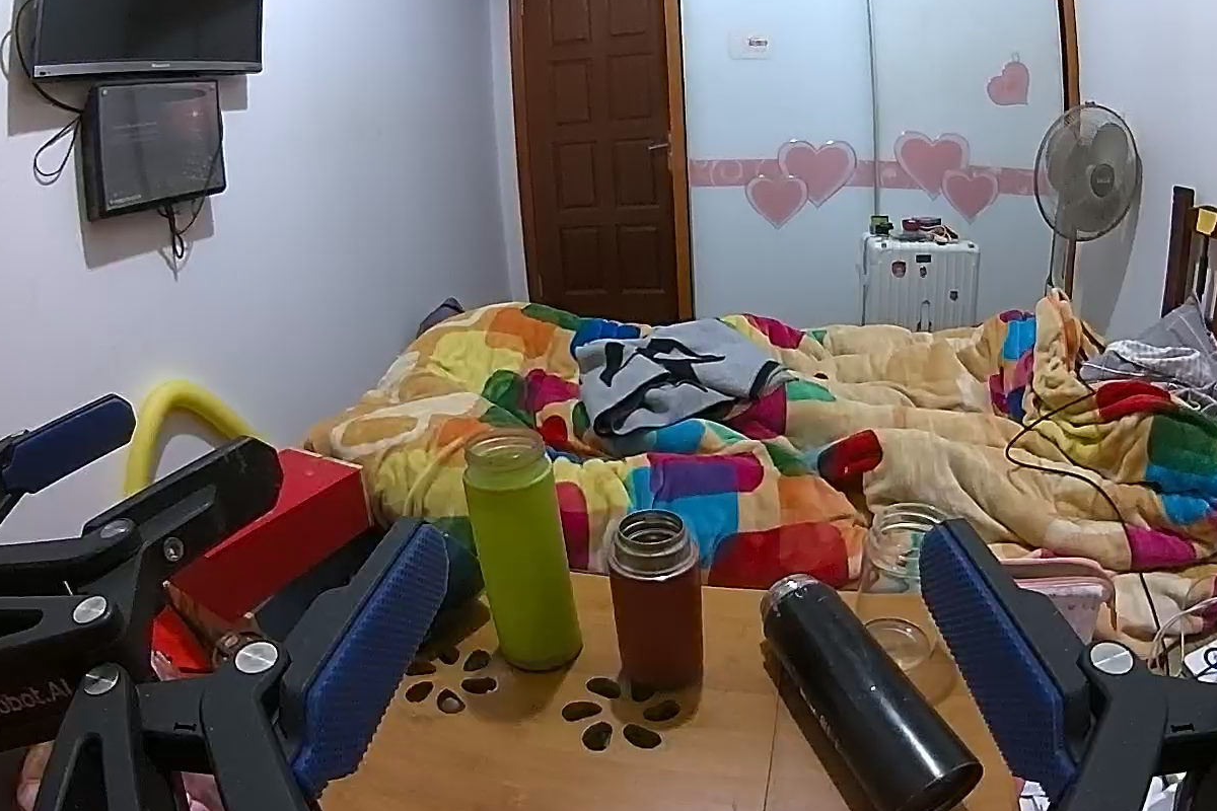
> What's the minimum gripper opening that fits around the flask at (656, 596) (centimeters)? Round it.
6 cm.
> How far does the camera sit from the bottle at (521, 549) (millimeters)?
398 mm.
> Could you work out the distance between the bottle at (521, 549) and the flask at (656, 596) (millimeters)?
96 mm.
